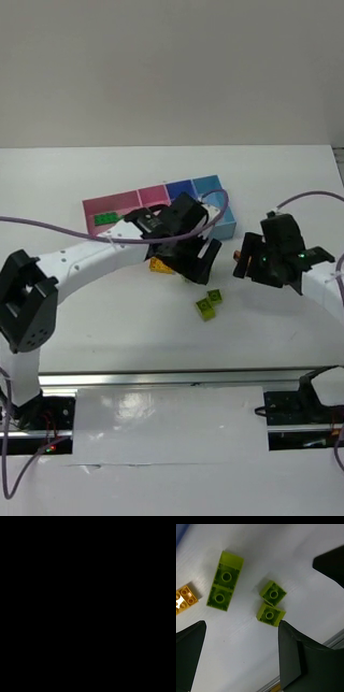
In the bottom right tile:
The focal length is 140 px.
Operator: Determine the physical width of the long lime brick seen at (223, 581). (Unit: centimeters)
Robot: 3.1 centimeters wide.
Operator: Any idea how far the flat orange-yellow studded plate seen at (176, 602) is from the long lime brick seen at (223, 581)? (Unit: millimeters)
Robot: I get 84 millimeters.
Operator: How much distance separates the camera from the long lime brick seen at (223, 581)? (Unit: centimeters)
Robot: I'd estimate 19.1 centimeters.
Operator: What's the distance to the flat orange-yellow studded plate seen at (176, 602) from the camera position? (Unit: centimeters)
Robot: 21.2 centimeters, roughly.
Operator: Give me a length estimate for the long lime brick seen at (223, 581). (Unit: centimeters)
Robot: It comes to about 7.9 centimeters.
